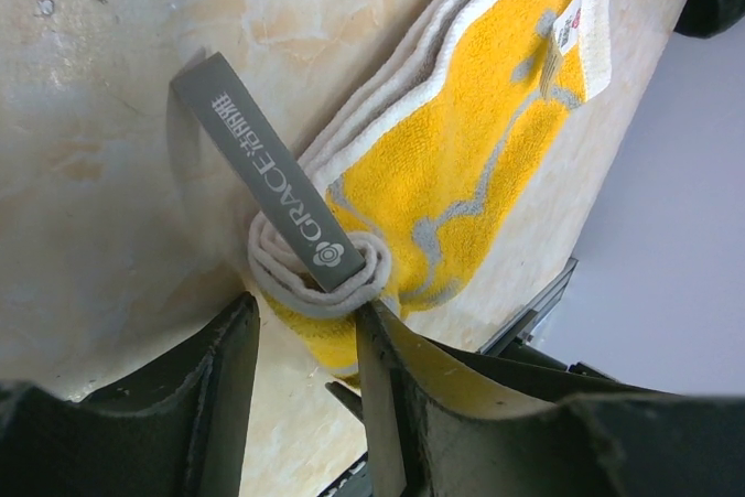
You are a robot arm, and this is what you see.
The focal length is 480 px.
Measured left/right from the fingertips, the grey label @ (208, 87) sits 2.0 cm left.
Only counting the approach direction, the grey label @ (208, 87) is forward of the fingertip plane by 1.0 cm.
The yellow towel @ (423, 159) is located 6.9 cm from the end effector's fingertips.
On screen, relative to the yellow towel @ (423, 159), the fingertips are lower.
